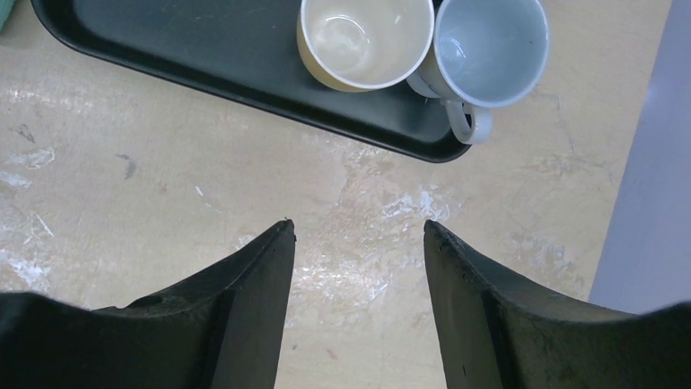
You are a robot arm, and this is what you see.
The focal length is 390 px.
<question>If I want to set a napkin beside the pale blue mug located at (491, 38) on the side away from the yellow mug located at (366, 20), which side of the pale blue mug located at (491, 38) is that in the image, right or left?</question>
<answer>right</answer>
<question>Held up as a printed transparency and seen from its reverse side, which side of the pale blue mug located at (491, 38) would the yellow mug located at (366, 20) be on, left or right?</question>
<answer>right</answer>
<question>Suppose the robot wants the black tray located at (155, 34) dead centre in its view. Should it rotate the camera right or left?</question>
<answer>left</answer>
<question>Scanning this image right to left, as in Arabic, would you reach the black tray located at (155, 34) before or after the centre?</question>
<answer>after</answer>
